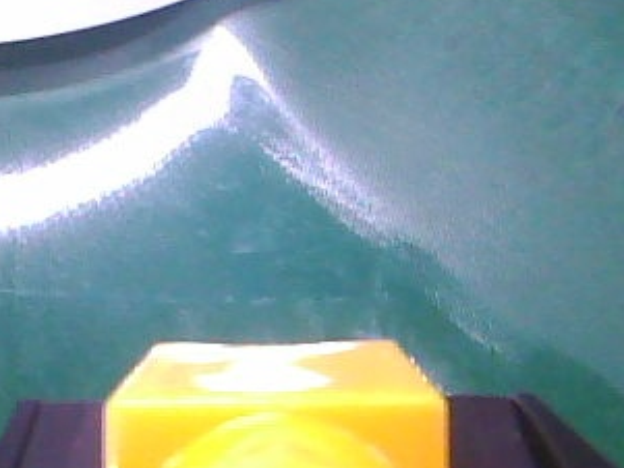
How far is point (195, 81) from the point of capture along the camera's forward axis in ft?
1.502

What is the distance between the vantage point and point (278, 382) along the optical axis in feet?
0.332

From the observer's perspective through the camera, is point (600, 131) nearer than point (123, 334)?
No

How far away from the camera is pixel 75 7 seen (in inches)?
17.70

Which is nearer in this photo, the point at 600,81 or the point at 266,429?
the point at 266,429

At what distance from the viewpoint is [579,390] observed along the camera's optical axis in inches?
15.24

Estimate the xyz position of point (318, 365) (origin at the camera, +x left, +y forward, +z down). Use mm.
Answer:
(-1, 108, 14)

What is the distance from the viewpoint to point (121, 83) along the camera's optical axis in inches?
18.01

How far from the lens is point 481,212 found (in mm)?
424

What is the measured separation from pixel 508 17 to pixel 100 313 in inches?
9.02

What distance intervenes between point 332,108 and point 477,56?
71mm

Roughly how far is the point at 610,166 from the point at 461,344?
104 millimetres

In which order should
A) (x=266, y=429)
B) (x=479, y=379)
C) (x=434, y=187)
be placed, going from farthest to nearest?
(x=434, y=187)
(x=479, y=379)
(x=266, y=429)

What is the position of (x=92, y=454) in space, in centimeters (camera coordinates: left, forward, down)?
(3.4, 15.7, 3.4)

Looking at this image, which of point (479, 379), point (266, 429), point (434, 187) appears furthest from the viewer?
point (434, 187)

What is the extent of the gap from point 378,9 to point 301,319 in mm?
161

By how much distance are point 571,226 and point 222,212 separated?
5.59 inches

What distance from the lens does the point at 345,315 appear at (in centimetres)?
40.4

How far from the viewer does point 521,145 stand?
1.441 ft

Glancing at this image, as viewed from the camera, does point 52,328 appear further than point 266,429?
Yes

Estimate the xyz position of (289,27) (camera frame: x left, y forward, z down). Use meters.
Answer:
(0.011, 0.472, -0.096)

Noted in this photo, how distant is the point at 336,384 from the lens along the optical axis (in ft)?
0.334

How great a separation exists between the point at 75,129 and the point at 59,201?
0.037m
